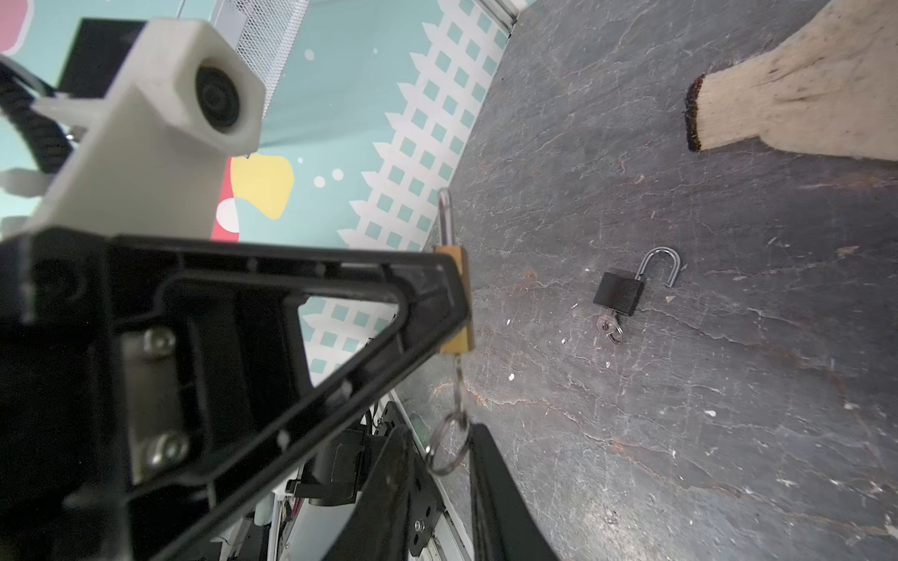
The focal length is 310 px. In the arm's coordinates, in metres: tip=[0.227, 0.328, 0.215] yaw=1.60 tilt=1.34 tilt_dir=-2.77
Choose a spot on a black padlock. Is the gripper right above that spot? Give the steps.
Black padlock: at (619, 291)
Where the gripper would land: (714, 493)
Offset right in the image ≈ 0.000 m
Offset up in the image ≈ 0.133 m
Image right, in the arm's axes = (cos(yaw), sin(yaw)) = (cos(1.60), sin(1.60)) = (-0.029, 1.000)
Image up, in the arm's axes = (-sin(yaw), cos(yaw)) = (-1.000, -0.029)
Move = offset right × image right + offset up × image up = 0.000 × (-0.029, 1.000) + 0.133 × (-1.000, -0.029) = (-0.133, -0.004) m
Goal = tip + move = (0.227, 0.328) + (-0.133, -0.004) = (0.094, 0.324) m
Length of the move = √((-0.133)² + (-0.004)²) = 0.133 m
Lined up (within 0.02 m)? 0.133 ≥ 0.02, so no
